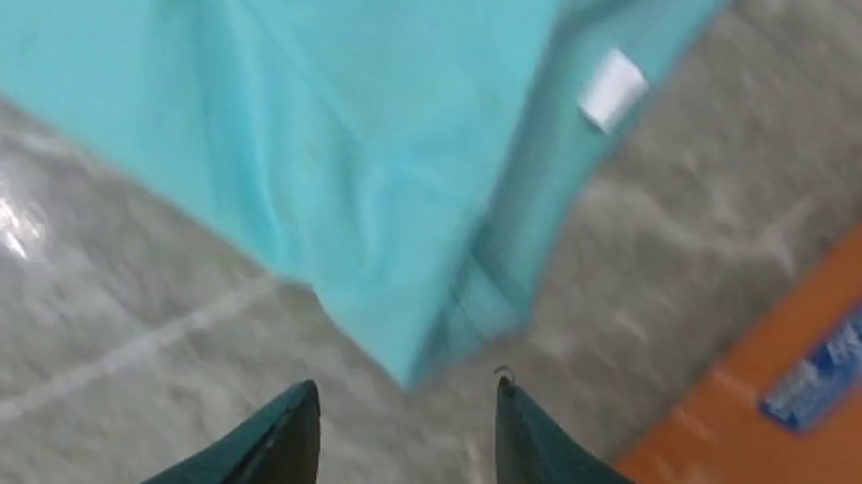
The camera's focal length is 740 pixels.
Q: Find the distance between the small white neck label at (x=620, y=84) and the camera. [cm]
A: About 26.8 centimeters.
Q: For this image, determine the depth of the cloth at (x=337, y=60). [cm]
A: 24.7 centimeters.
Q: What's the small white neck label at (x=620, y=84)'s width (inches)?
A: Just about 1.0 inches.
